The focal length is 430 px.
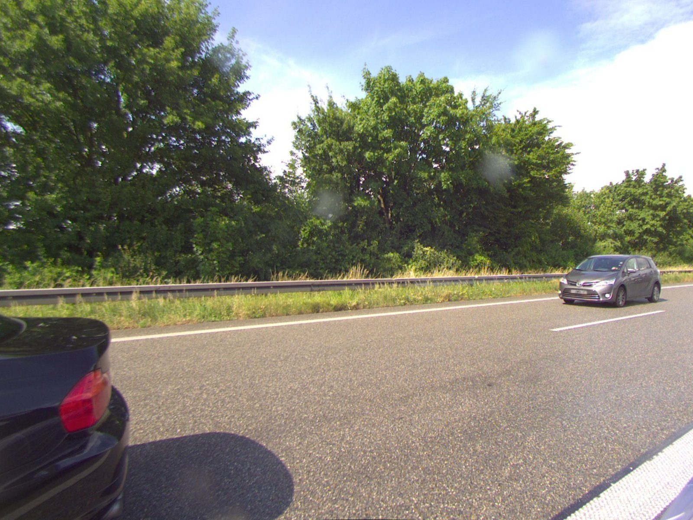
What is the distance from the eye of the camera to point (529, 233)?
2308 cm

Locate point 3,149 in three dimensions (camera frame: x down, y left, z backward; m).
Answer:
(-2.72, 8.76, -11.47)

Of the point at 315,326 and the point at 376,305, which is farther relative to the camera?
the point at 376,305

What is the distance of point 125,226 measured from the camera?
515 inches

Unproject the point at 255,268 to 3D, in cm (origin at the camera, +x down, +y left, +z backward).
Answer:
(24, 288, -1390)

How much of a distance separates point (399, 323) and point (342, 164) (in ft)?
29.5

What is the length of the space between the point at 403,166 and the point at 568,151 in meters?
9.53

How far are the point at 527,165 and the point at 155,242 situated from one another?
18283 mm

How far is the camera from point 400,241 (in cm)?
1924

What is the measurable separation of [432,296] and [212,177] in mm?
9871

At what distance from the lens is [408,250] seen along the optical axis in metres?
18.8

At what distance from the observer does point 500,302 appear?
13.5 metres

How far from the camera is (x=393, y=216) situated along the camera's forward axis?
21.8 m

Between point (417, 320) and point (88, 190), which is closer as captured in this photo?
point (417, 320)

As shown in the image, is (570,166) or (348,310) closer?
(348,310)

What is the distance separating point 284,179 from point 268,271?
388 cm

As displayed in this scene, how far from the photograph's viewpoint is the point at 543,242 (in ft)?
82.1

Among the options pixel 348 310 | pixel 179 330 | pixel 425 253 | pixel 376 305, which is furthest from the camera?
pixel 425 253

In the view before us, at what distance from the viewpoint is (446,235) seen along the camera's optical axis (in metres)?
19.9

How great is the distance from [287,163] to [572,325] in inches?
443

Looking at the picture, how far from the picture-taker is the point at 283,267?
15.3 meters

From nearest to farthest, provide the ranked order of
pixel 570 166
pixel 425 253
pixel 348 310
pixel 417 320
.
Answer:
pixel 417 320 → pixel 348 310 → pixel 425 253 → pixel 570 166

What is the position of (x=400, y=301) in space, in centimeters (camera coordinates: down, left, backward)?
(121, -166, -1305)
